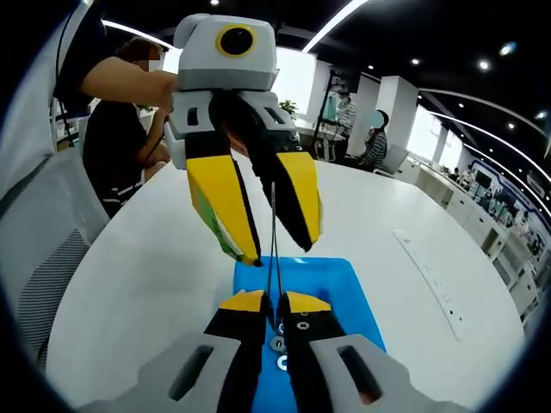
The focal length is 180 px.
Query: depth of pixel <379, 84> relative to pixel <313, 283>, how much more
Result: About 3090 mm
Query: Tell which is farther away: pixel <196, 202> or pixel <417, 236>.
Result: Pixel <417, 236>
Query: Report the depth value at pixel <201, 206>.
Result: About 75 mm
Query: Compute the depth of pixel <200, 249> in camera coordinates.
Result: About 227 mm
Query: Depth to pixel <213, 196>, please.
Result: About 69 mm
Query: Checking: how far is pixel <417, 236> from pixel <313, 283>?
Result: About 362 mm
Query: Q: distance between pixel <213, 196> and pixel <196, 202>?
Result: About 14 mm
